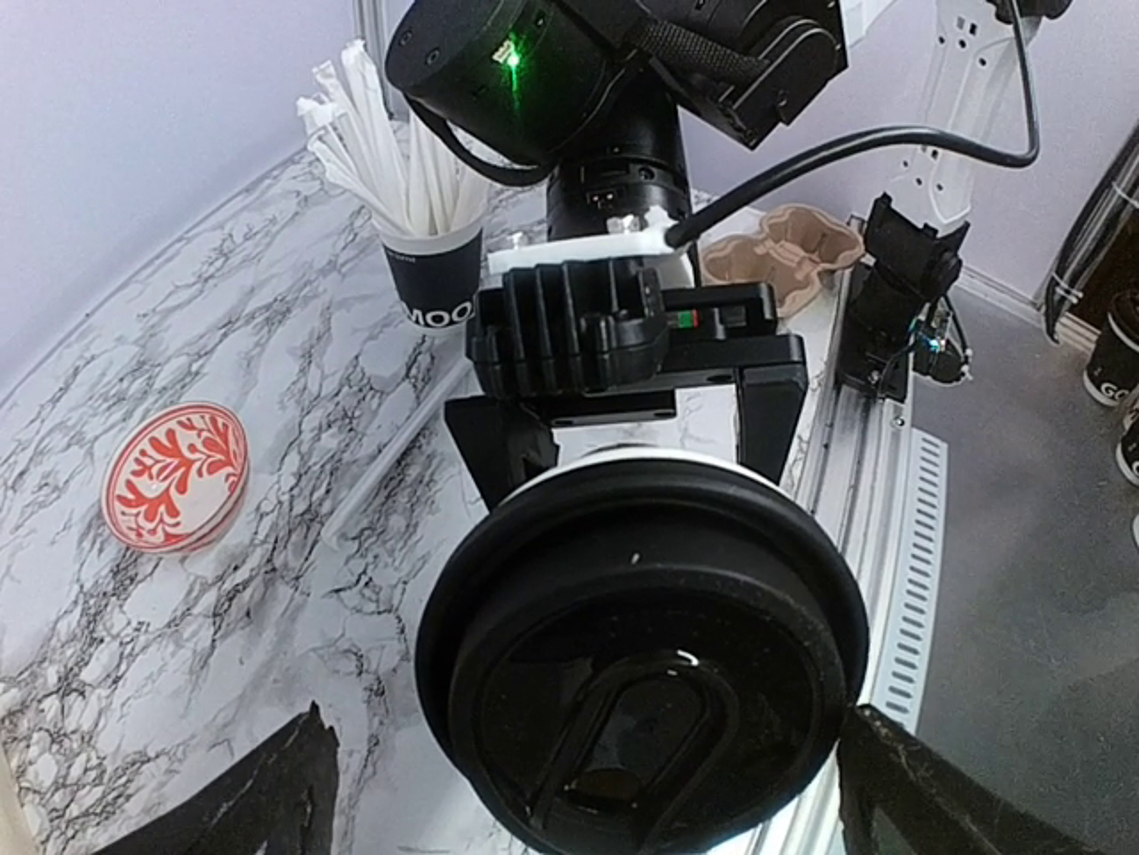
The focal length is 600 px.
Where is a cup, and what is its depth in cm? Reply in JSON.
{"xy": [436, 271], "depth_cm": 42.9}
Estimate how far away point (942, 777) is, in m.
0.064
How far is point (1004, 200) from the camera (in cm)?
55.6
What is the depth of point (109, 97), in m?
0.427
